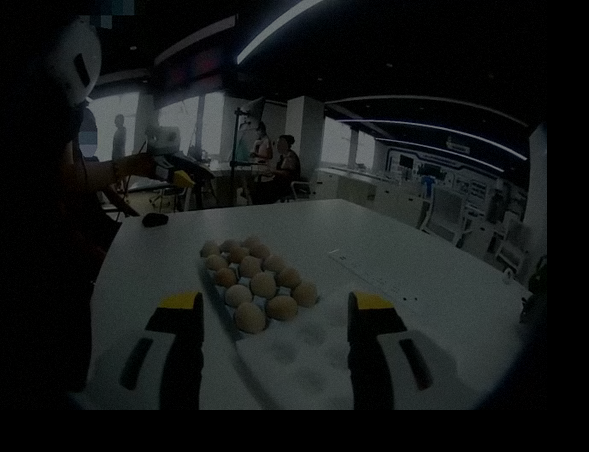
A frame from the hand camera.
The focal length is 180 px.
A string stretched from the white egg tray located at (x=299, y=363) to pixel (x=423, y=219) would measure 2619 millimeters.
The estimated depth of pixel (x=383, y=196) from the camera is 2278 millimeters.
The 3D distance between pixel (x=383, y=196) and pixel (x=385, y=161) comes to 4974 millimeters.
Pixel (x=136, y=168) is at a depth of 358 millimeters.
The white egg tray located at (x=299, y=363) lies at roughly 147 millimeters from the camera.
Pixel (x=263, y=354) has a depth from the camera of 158 millimeters.
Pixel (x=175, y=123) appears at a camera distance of 3399 millimeters.
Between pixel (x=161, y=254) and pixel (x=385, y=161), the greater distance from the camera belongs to pixel (x=385, y=161).
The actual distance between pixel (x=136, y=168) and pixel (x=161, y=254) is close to 235 millimeters.
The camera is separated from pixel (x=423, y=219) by 1847 millimeters.
